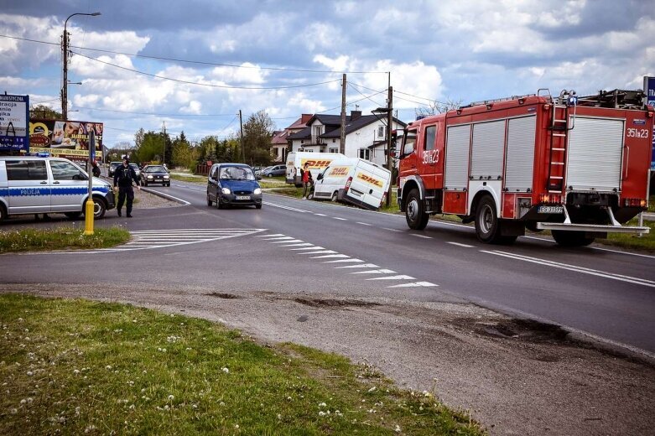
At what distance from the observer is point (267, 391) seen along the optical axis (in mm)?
4672

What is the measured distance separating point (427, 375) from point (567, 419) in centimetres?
127

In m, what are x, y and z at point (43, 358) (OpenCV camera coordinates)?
(-2.36, 1.17, 5.39)

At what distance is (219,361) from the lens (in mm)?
5410

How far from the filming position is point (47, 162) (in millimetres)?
21172

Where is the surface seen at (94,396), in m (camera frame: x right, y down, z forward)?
(-1.61, 1.23, 4.49)

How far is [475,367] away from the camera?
5734 mm

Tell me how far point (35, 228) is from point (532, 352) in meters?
16.5

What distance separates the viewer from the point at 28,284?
9.77 meters

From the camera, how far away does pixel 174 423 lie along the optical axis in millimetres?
4031

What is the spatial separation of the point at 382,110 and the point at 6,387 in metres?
29.8

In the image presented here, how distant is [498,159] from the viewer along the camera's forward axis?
15.4 m

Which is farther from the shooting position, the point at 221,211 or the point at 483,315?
the point at 221,211

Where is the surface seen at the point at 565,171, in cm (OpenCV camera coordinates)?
(523, -102, 1425)

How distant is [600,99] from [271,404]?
12969 mm

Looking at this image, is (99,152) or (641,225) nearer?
(641,225)

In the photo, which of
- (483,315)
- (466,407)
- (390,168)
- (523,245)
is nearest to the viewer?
(466,407)

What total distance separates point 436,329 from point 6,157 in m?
18.2

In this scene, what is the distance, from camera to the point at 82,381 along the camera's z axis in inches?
189

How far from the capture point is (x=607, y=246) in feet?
53.8

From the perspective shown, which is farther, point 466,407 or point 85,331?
point 85,331

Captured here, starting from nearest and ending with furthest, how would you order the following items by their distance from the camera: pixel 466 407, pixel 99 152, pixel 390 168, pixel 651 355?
pixel 466 407, pixel 651 355, pixel 390 168, pixel 99 152

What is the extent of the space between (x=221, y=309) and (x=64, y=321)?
76.3 inches
